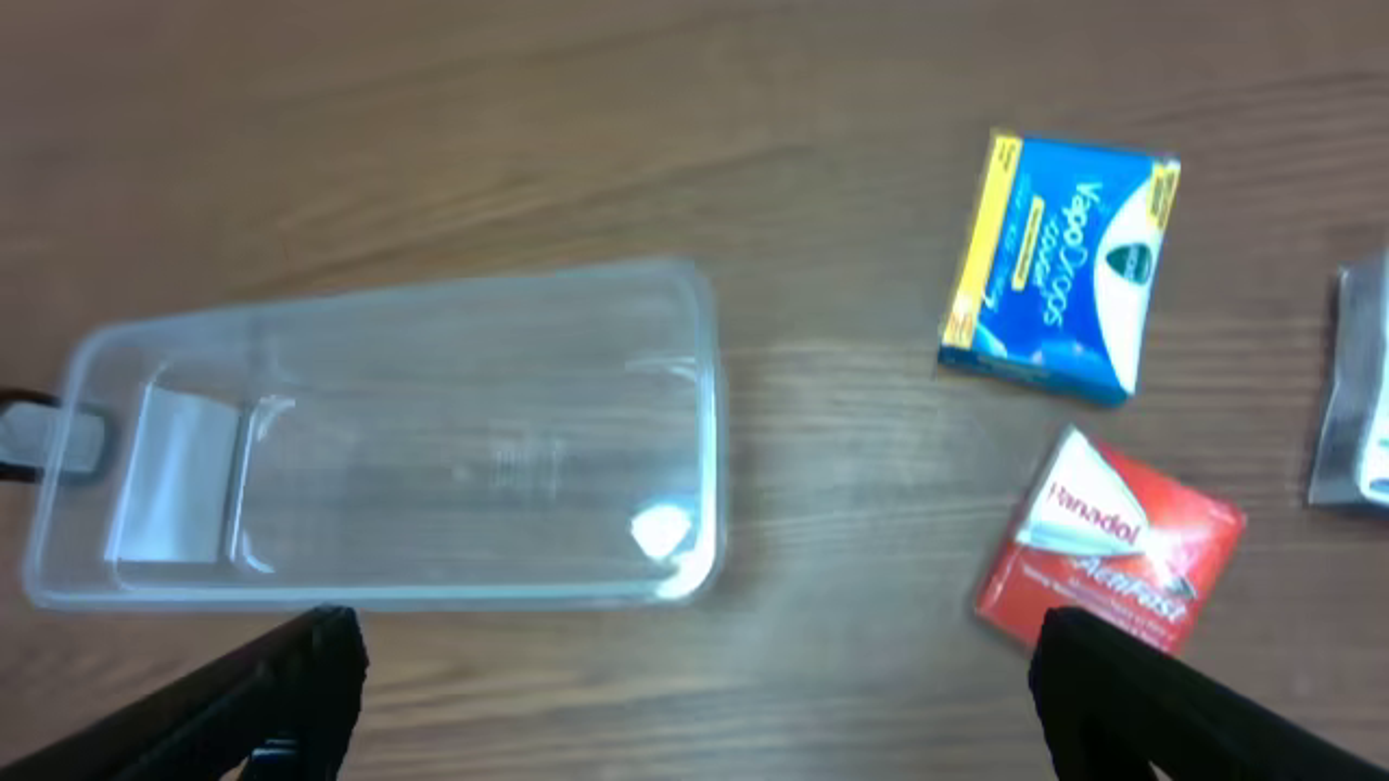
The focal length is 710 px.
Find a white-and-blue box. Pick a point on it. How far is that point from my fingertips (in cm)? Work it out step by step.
Where the fingertips would meet: pixel (686, 646), depth ≈ 9.5 cm
White-and-blue box: pixel (1058, 267), depth ≈ 31.1 cm
Forward = object depth - fingertip depth = 31.1 - 9.5 = 21.6 cm
Right of the fingertips ≈ 16.4 cm
Down from the fingertips ≈ -8.8 cm
Straight-line distance = sqrt(forward^2 + right^2 + down^2) = sqrt(21.6^2 + 16.4^2 + (-8.8)^2) = 28.5 cm
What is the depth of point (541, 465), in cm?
37.7
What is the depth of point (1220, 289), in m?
0.324
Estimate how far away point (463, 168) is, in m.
0.443
